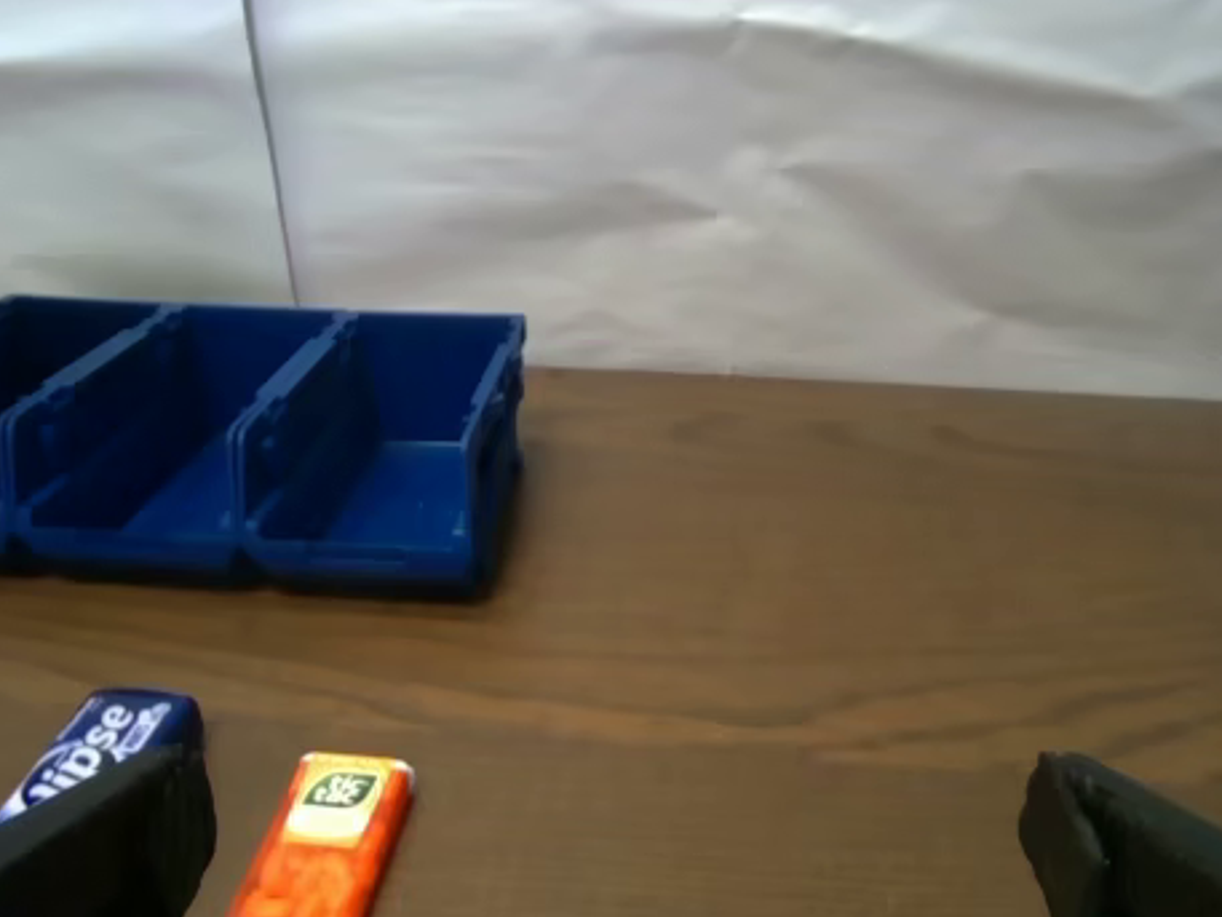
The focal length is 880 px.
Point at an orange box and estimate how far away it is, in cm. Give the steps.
Position in the image: (306, 894)
Endpoints: (266, 836), (378, 878)
Size in the image = √((378 - 266)² + (878 - 836)²) = 120 px
Actual size ≈ 3.7 cm
Depth = focal length · actual size / size in the image = 880 · 3.7 / 120 = 27.1 cm
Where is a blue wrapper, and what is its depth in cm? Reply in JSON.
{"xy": [129, 720], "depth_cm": 29.3}
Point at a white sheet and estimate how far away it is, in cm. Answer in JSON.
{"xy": [86, 188], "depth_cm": 57.8}
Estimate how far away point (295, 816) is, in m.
0.271
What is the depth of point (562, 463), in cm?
50.3
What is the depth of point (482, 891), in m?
0.269
